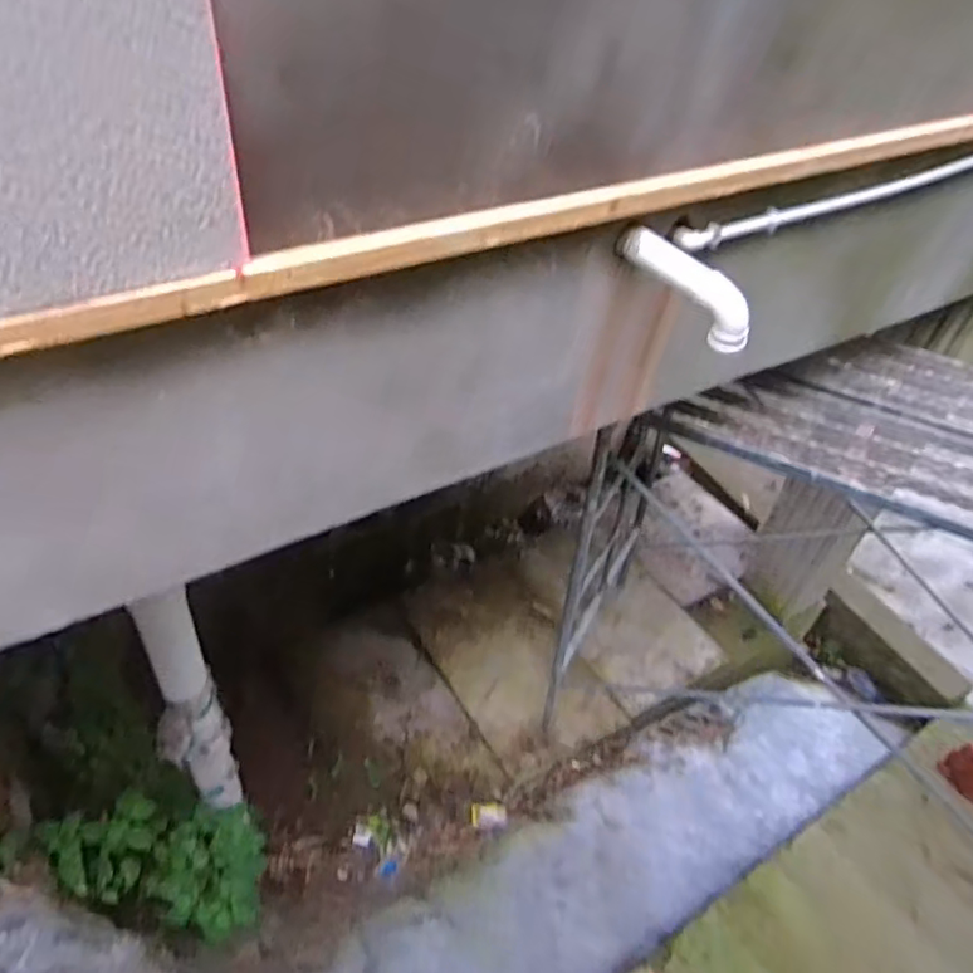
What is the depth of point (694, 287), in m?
1.074
